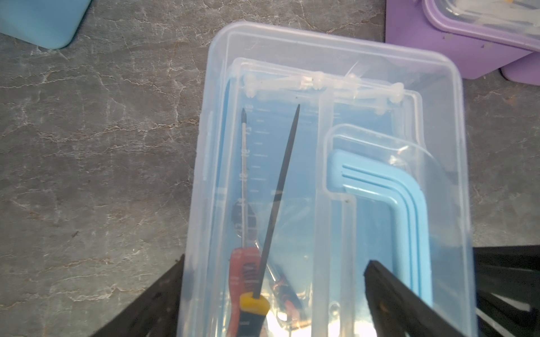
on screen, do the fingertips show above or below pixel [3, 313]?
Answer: above
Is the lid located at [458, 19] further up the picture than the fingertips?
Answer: yes
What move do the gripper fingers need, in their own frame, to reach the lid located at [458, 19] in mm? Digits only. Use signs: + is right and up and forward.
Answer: (176, 124, 153)
